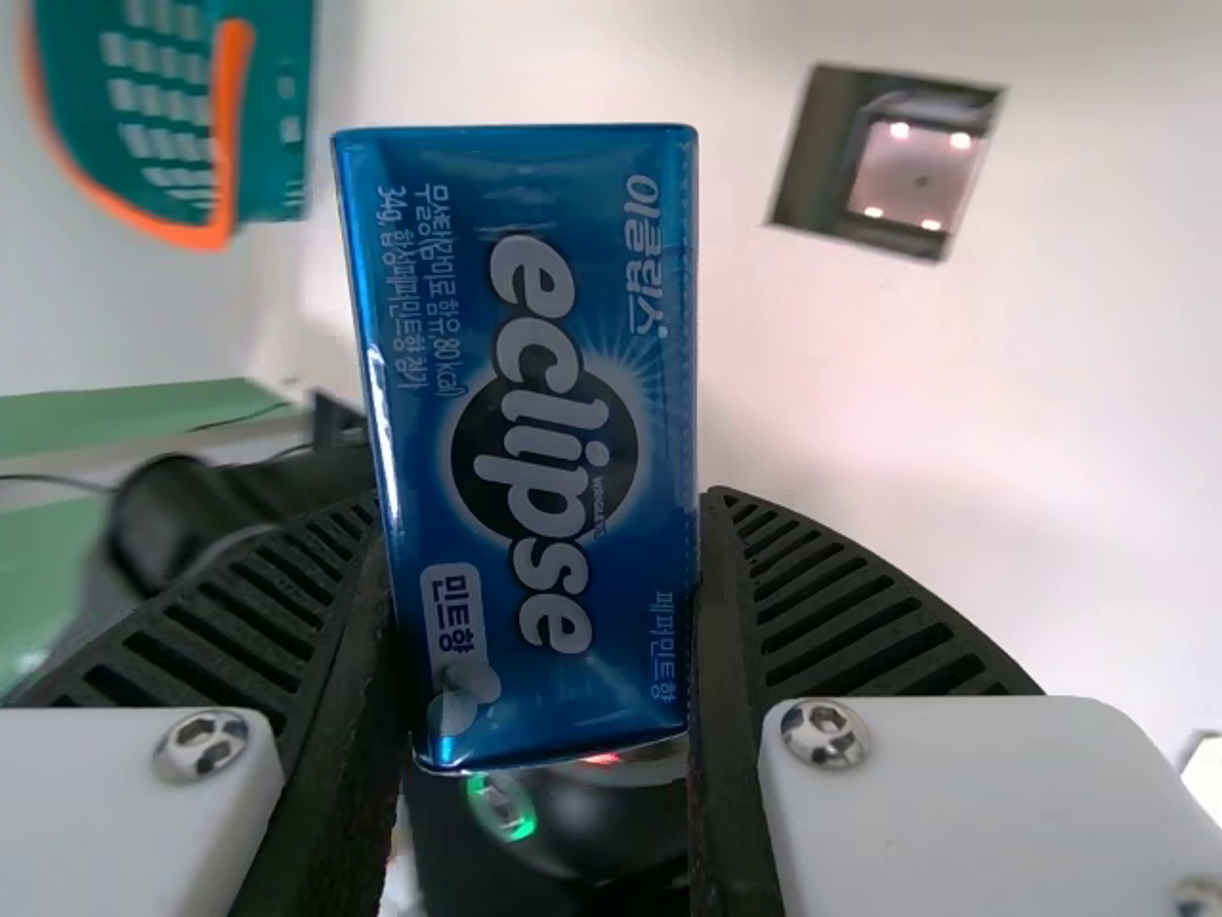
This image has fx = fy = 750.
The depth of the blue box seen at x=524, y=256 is 8 centimetres.
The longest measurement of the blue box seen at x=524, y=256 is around 7 centimetres.
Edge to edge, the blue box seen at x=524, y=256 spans 4 centimetres.
